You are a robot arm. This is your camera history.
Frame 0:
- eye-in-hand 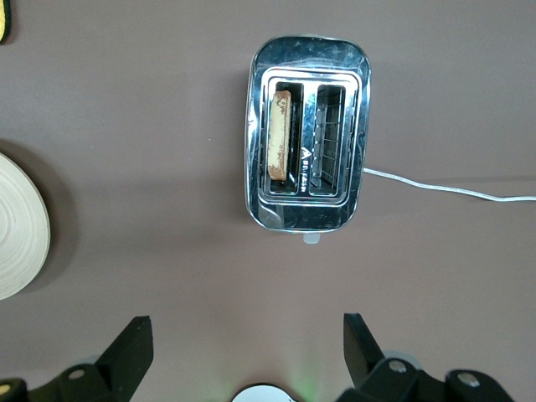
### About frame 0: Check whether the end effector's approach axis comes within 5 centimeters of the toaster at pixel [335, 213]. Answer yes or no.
no

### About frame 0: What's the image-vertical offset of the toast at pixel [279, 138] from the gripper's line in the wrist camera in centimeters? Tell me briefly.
I'd say 11.2 centimeters up.

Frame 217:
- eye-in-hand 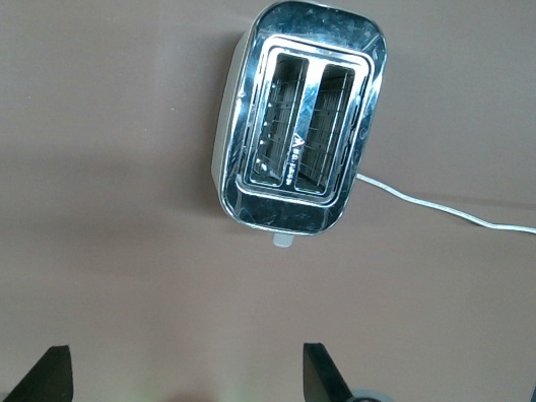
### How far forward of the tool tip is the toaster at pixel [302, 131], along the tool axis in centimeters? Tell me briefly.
28.2 centimeters from the fingertips.

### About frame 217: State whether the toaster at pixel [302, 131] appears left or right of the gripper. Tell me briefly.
Right for the toaster at pixel [302, 131].

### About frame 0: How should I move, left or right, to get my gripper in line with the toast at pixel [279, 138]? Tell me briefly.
From what I can see, right.

